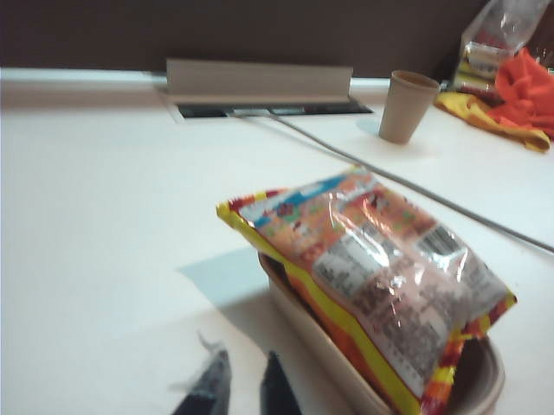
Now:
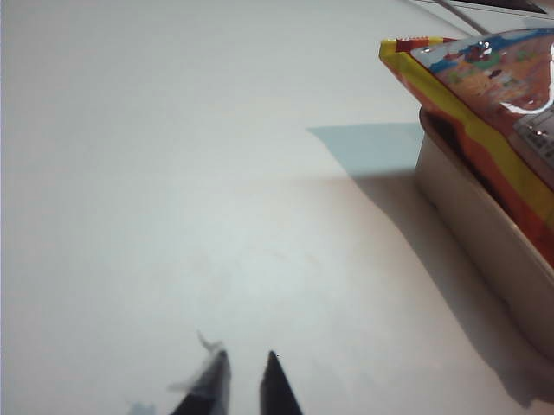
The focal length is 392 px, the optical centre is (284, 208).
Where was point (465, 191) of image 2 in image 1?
[298, 312]
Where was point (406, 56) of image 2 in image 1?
[236, 215]
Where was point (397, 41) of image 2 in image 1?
[229, 203]
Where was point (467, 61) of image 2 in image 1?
[279, 216]
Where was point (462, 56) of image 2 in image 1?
[275, 212]
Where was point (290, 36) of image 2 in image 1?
[156, 179]
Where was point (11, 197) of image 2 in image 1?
out of view
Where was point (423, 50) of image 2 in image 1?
[248, 208]
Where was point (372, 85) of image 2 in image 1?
hidden
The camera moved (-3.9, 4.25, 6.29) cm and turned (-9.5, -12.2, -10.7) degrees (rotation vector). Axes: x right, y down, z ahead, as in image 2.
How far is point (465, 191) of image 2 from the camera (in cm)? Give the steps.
Same point in image 1: (298, 312)
Lens distortion: small
With the camera's turn undone = (298, 312) rotated by (9.5, 12.2, 10.7) degrees = (368, 255)
Shift in x = 368 - 465 = -97 px
Pixels from centre = 368 - 284 = 84 px
Depth = (focal length × move right - pixels from centre × move ahead) / shift = (392 × (-3.9) - 84 × 6.29) / (-97) = (-1528.8 - 528.36) / (-97) = -2057.16 / (-97) = 21.2 cm
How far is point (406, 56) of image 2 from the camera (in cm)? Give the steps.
Same point in image 1: (236, 215)
Lens distortion: small
With the camera's turn undone = (236, 215) rotated by (9.5, 12.2, 10.7) degrees = (325, 148)
Shift in y = 148 - 56 = 92 px
Pixels from centre = 148 - 208 = -60 px
Depth = (focal length × move down - pixels from centre × move ahead) / shift = (392 × 4.25 - (-60) × 6.29) / 92 = (1666 - (-377.4)) / 92 = 2043.4 / 92 = 22.2 cm
